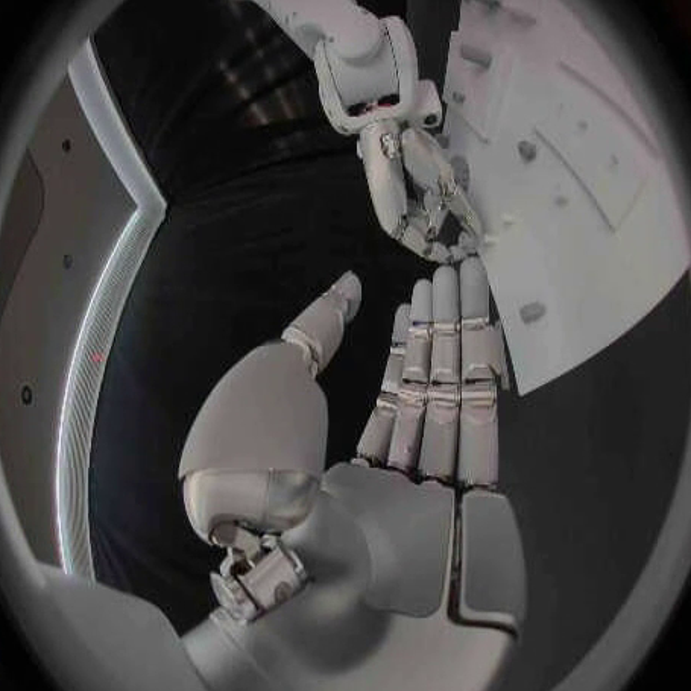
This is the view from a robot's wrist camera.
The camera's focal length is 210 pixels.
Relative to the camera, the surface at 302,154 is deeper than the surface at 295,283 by 40.2 cm.
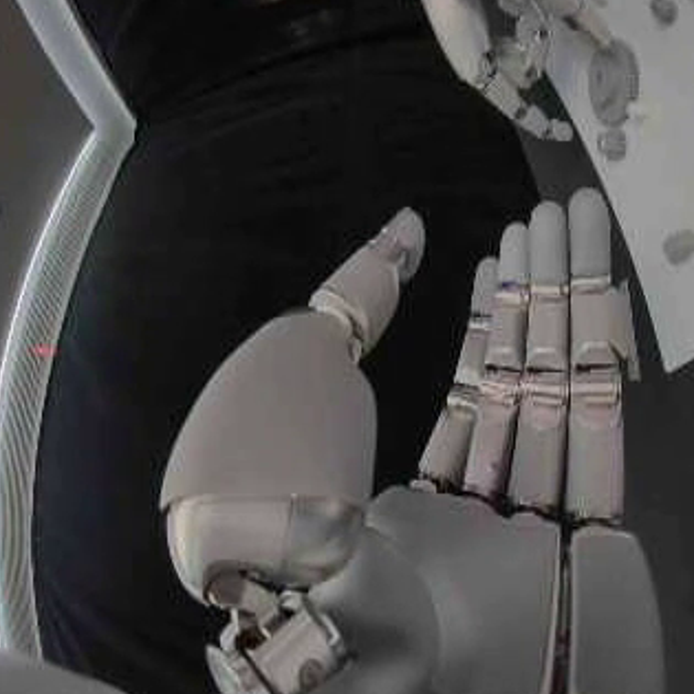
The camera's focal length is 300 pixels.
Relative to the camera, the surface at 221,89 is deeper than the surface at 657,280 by 111.1 cm.
